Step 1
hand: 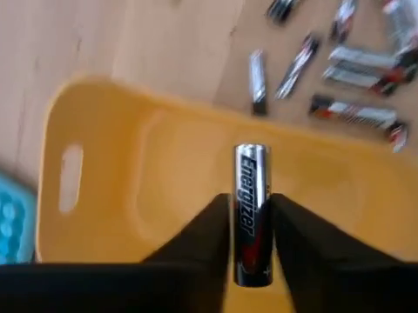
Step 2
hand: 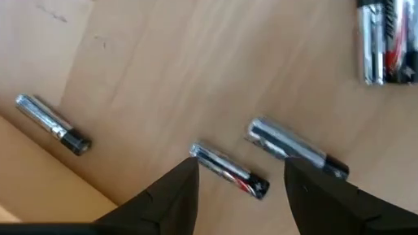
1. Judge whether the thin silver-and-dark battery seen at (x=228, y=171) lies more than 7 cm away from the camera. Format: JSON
{"answer": true}
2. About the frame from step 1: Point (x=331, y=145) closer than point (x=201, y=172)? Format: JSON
{"answer": true}
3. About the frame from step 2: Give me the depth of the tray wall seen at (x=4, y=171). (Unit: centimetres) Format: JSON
{"answer_cm": 11.8}
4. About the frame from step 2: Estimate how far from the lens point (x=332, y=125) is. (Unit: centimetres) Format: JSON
{"answer_cm": 12.3}
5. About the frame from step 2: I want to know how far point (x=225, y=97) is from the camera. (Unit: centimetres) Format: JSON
{"answer_cm": 12.9}
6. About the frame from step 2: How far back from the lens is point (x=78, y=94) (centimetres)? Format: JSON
{"answer_cm": 14.3}
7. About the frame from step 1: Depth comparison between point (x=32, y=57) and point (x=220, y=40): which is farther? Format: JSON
{"answer": "point (x=32, y=57)"}
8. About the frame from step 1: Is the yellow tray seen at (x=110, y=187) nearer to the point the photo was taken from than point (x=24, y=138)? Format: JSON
{"answer": true}
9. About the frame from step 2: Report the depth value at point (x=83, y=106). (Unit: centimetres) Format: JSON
{"answer_cm": 14.4}
